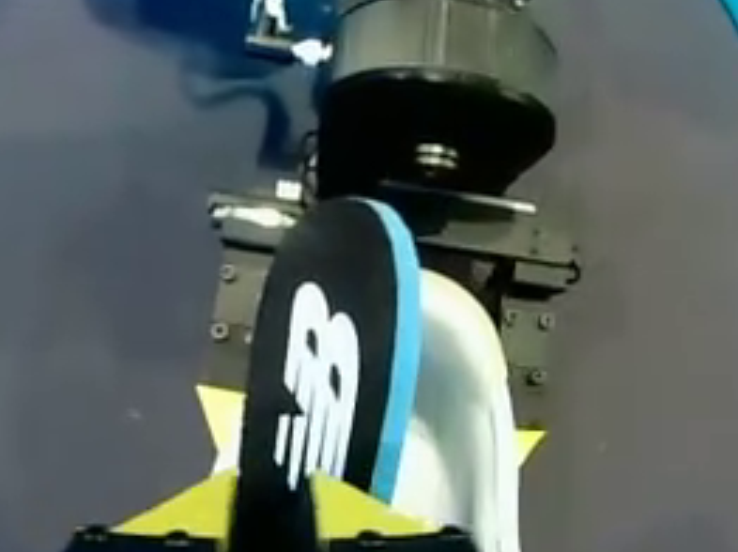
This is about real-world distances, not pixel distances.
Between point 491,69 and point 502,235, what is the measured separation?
75mm

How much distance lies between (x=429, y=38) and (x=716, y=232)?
236 millimetres

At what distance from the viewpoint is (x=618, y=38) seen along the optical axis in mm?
339

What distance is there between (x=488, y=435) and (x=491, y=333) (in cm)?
2.9

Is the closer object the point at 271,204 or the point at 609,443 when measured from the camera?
the point at 271,204

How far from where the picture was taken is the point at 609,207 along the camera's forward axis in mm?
289

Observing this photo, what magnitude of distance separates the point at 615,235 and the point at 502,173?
0.438 ft

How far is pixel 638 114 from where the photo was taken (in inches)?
12.39

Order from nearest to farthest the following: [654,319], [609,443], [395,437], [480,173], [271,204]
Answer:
1. [395,437]
2. [480,173]
3. [271,204]
4. [609,443]
5. [654,319]

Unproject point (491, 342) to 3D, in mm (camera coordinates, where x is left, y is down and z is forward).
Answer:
(-31, 17, 146)

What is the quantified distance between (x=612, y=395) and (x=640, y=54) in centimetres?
22.0

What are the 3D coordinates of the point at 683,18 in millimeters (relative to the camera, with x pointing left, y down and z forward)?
(-233, -179, 356)

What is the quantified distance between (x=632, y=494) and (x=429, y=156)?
18.1 centimetres

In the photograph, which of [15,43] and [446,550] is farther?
[15,43]

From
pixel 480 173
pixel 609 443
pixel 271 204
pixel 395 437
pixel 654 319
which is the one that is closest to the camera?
pixel 395 437

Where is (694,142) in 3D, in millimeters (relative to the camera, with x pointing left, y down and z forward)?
(-198, -76, 311)

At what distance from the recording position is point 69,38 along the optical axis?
0.312m

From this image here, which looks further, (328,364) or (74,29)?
(74,29)

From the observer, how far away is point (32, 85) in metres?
0.296

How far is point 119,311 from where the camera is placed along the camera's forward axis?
24.9 centimetres

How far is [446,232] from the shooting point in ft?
0.651

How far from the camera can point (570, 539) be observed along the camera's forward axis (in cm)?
22.6

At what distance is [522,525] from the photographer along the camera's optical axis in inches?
8.93
